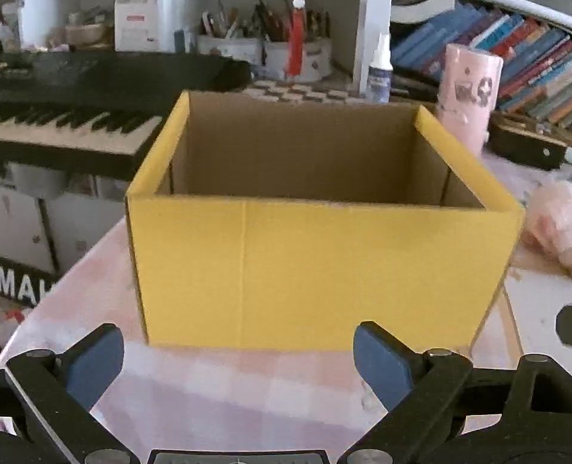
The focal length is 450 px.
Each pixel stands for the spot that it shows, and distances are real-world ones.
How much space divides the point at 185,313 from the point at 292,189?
8.76 inches

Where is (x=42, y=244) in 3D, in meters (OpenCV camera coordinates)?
(-0.697, 0.039, 1.150)

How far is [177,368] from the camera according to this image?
0.277 metres

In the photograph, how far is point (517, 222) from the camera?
9.80 inches

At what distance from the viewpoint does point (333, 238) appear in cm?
24.5

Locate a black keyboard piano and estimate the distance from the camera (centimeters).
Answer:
(35,107), 65.6 centimeters

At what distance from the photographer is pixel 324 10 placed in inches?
35.60

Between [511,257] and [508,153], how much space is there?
1.493 ft

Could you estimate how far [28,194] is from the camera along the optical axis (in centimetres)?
106.7

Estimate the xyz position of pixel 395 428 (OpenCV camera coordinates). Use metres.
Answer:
(0.019, 0.034, 0.070)

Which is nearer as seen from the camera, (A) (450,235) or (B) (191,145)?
(A) (450,235)

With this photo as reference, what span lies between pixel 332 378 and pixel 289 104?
254mm

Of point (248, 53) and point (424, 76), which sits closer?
point (424, 76)

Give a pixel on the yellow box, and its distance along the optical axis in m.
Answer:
[315, 276], 0.260 m

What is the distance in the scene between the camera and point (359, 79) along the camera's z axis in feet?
2.469

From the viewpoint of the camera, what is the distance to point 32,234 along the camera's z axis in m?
1.145

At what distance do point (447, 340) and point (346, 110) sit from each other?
0.233 metres

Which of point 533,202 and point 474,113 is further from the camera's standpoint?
point 474,113

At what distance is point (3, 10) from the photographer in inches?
38.65
